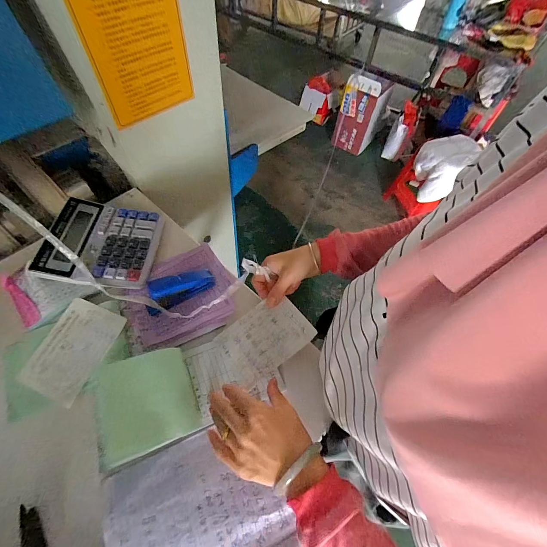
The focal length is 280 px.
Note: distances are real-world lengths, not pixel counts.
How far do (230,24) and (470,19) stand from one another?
5.133ft

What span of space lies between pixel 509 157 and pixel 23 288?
616 millimetres

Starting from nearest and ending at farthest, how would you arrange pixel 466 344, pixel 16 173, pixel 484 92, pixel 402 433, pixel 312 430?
pixel 466 344 → pixel 402 433 → pixel 312 430 → pixel 16 173 → pixel 484 92

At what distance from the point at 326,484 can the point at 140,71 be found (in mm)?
609

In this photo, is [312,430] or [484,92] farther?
[484,92]

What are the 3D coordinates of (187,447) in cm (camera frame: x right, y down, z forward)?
(-10.9, 22.0, 35.9)

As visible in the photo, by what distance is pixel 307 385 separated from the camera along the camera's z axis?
419mm

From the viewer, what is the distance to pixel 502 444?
13.4 centimetres

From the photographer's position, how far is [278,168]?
1.78 m

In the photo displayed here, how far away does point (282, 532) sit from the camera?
1.077ft

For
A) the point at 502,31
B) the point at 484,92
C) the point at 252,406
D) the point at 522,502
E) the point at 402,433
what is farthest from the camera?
the point at 484,92

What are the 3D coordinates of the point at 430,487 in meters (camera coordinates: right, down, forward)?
(0.087, 0.119, 0.158)

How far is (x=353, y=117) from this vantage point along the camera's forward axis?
1827 mm

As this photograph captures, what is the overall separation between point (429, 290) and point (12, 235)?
2.104 feet

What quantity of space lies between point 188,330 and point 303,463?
23.5 cm

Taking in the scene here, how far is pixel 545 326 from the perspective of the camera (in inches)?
5.26

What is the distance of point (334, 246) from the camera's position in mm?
421

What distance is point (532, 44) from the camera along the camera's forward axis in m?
1.40

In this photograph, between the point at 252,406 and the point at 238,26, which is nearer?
the point at 252,406

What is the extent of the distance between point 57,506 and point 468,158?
1.85m

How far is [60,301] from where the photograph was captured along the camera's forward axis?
0.43 meters

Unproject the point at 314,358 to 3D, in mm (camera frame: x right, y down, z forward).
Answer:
(63, 129, 432)

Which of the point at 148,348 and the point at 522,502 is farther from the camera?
the point at 148,348
